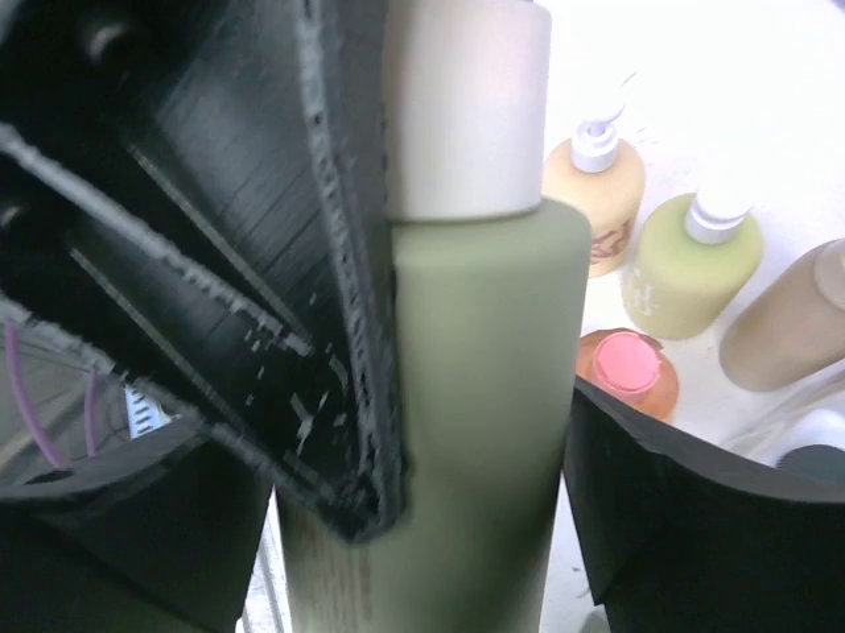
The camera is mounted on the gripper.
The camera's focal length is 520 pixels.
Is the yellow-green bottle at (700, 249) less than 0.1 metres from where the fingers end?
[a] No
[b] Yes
[a]
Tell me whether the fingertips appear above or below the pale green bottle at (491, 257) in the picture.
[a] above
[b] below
[b]
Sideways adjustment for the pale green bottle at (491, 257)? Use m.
0.012 metres right.
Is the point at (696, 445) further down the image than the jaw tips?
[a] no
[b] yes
[b]
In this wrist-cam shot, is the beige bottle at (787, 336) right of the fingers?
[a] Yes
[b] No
[a]
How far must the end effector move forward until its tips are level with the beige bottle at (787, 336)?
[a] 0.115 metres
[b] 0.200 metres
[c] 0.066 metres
[a]
